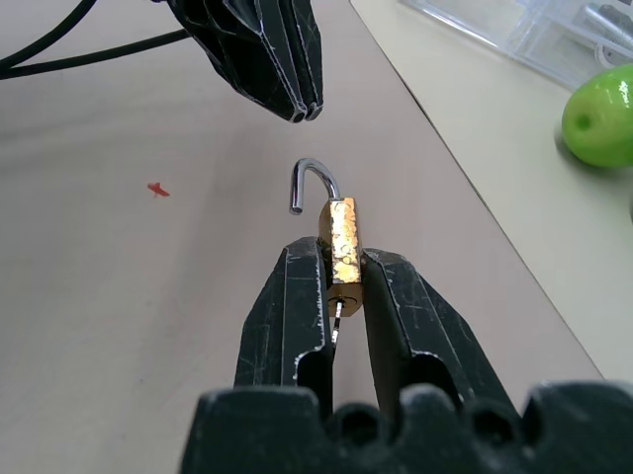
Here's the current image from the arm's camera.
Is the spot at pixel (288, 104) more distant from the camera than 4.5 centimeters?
yes
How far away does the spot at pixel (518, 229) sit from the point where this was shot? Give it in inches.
10.1 inches from the camera.
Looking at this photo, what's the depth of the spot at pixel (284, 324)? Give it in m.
Approximately 0.067 meters.
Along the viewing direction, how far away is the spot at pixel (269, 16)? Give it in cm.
It's 10.3 centimeters away.
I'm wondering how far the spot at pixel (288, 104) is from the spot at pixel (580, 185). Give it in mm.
About 273 millimeters apart.
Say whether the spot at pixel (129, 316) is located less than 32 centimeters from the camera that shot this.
yes
